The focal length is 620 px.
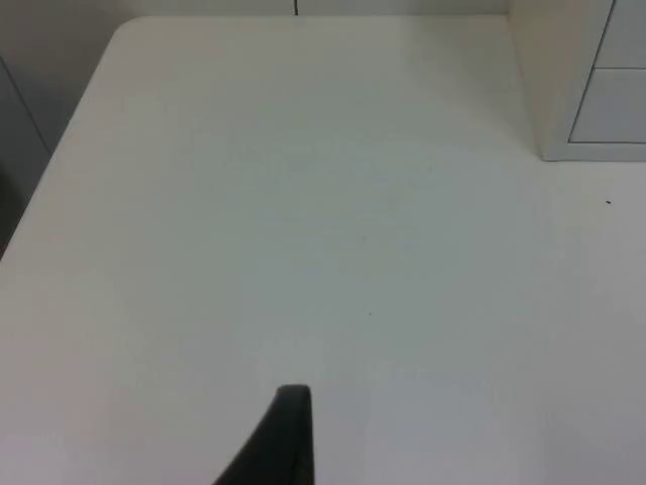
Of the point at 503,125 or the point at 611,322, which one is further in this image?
the point at 503,125

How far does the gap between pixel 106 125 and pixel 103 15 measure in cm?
22.0

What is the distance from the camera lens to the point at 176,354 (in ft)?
1.493

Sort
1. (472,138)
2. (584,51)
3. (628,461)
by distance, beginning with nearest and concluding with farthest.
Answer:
1. (628,461)
2. (584,51)
3. (472,138)

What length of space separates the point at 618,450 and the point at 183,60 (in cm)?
58.0

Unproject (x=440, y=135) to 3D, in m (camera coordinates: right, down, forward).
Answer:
(0.111, -0.115, 0.604)

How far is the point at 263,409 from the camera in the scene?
423 mm

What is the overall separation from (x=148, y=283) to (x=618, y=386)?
0.355 metres

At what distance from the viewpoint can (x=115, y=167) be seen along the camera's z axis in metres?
0.592

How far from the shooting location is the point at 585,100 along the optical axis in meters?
0.518

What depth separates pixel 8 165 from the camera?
0.934 meters

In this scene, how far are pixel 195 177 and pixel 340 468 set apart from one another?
1.009 feet

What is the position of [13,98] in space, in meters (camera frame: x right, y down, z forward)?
(-0.433, -0.214, 0.863)

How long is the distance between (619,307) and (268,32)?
19.64 inches

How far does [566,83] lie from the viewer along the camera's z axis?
517mm

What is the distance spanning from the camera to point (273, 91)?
0.664 metres

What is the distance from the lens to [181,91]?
668mm

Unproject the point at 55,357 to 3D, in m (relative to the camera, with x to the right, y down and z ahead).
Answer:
(-0.199, 0.076, 0.457)

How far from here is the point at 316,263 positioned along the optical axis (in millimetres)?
506

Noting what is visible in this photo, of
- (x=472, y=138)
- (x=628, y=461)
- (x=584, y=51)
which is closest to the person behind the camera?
(x=628, y=461)

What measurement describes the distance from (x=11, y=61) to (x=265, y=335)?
23.74 inches

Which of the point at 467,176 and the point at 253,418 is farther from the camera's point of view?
the point at 467,176
